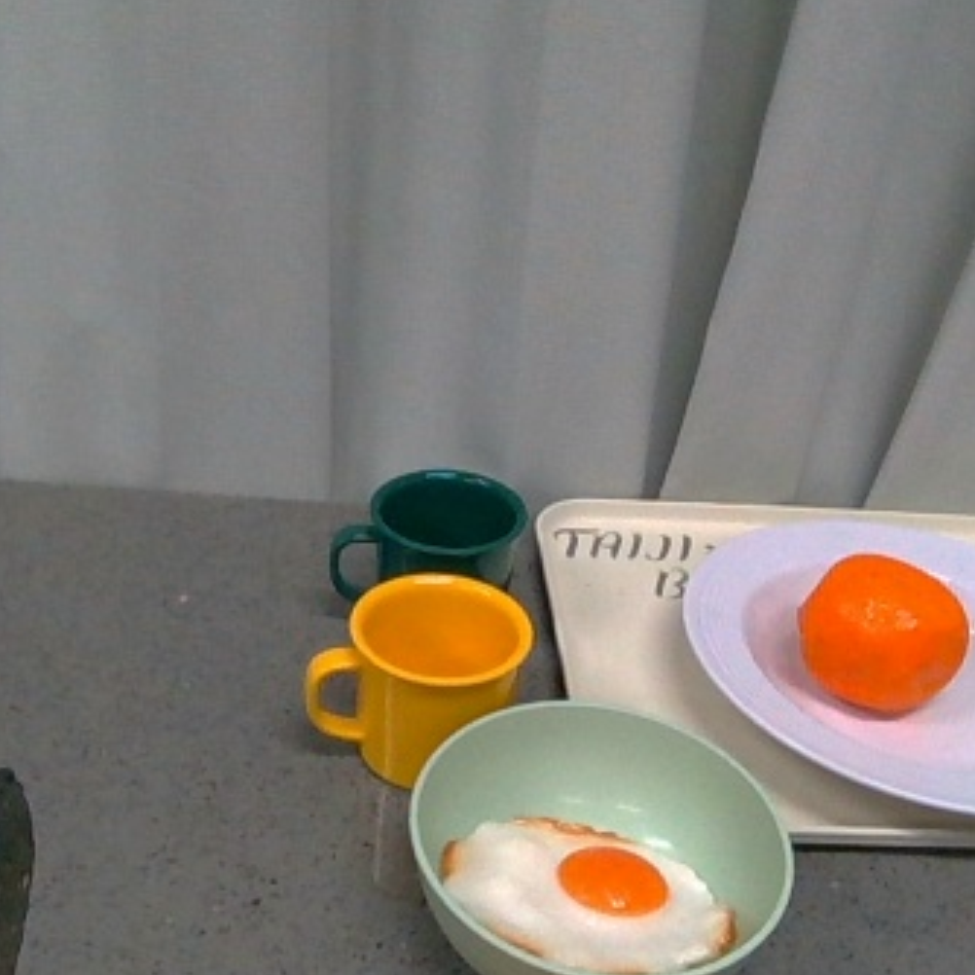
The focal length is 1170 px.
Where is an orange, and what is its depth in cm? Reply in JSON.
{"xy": [885, 629], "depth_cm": 52.6}
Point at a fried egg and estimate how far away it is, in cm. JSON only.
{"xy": [588, 897], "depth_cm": 42.3}
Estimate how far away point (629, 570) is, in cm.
65.5
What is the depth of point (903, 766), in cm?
53.0
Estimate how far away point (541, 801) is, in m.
0.467
